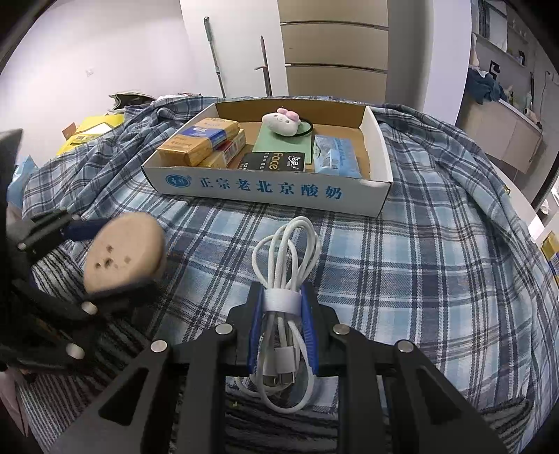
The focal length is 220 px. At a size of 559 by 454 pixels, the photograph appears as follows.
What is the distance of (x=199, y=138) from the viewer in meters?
0.202

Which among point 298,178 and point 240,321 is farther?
point 298,178

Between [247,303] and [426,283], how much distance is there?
13.2 centimetres

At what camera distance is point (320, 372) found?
2.47 inches

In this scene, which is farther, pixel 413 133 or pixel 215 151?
pixel 413 133

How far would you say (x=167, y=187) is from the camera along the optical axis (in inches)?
8.05

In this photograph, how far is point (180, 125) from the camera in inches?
14.31

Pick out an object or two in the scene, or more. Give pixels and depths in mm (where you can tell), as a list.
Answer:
- coiled white cable (287, 258)
- black packet (274, 162): 194 mm
- blue tissue pack (334, 154): 185 mm
- blue plaid cloth (437, 251): 146 mm
- white cardboard box (266, 190): 178 mm
- white plush toy (281, 122): 236 mm

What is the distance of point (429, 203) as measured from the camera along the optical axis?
0.180m

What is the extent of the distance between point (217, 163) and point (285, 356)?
0.190 m

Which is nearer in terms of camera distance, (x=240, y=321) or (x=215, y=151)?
(x=240, y=321)

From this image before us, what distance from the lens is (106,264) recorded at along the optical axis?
0.118 metres

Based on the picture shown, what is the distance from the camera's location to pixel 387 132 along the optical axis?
0.269m

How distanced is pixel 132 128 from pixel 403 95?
63.74 inches

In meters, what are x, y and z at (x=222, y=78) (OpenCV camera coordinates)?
(-0.466, -1.294, 1.405)

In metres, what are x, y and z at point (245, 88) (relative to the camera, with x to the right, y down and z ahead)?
(-0.274, -1.188, 1.454)

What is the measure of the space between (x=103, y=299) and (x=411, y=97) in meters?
1.618

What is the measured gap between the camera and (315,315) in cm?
8.5
